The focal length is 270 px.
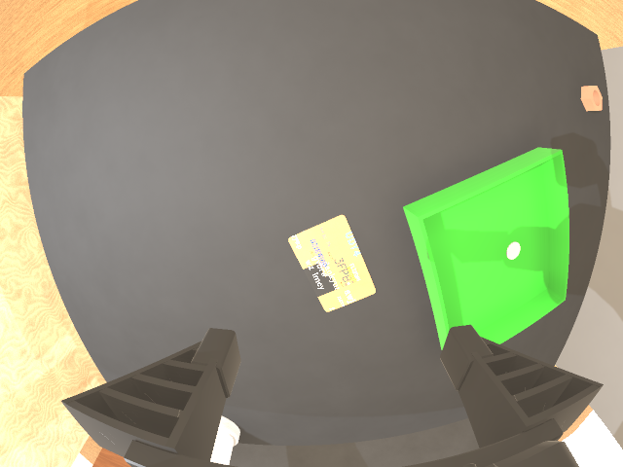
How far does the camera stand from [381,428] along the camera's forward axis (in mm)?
332

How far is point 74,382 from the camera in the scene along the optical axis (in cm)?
32.3

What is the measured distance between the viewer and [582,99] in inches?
7.00

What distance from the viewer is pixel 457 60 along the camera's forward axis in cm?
18.4

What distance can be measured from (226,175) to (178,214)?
0.200 ft

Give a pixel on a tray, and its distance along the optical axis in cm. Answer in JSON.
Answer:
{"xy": [485, 243], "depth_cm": 23.4}

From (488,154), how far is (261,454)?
69.8 centimetres

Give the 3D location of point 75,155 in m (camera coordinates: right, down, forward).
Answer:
(-0.261, -0.087, 0.207)

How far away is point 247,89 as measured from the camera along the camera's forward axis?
196mm

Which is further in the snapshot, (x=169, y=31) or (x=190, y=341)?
(x=190, y=341)

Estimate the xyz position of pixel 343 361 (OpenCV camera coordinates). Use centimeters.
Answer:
(3.6, 14.6, 28.2)

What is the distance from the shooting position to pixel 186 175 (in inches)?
8.59

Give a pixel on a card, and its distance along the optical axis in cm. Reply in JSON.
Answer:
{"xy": [333, 263], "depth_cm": 24.2}

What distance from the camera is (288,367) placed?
0.934ft

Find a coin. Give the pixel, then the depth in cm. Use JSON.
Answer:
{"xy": [513, 250], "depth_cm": 23.5}

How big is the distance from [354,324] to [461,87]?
255 mm

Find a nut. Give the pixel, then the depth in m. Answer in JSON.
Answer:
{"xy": [584, 100], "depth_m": 0.176}

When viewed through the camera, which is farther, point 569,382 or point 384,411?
point 384,411

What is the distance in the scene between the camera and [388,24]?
0.176m

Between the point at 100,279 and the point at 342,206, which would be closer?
the point at 342,206

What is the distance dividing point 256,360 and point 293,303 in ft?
0.309
